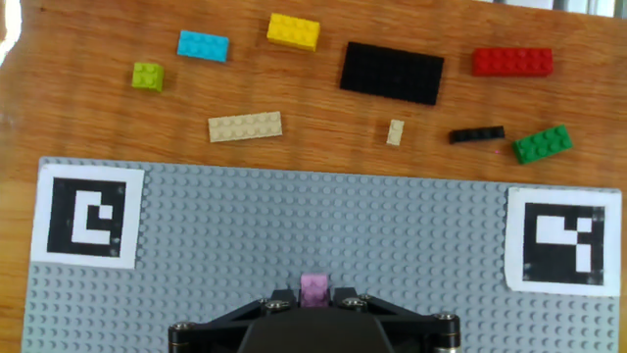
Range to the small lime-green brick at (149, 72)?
approx. 0.292 m
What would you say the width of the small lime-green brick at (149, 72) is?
approx. 0.019 m
